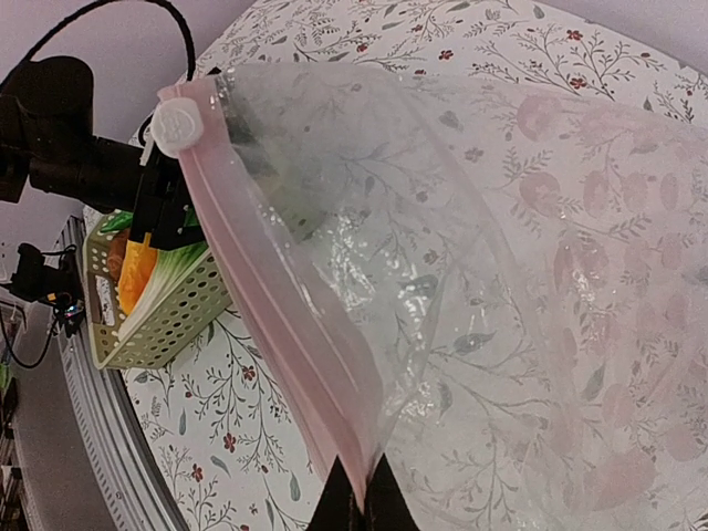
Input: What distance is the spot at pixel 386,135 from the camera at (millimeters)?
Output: 358 mm
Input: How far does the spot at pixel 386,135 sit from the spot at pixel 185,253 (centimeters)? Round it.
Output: 24 cm
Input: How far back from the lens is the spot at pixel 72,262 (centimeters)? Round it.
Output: 58 cm
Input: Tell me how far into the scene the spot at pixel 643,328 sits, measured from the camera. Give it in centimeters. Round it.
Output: 21 cm
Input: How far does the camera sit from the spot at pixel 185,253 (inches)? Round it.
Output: 14 in
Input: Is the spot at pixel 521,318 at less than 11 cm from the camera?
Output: No
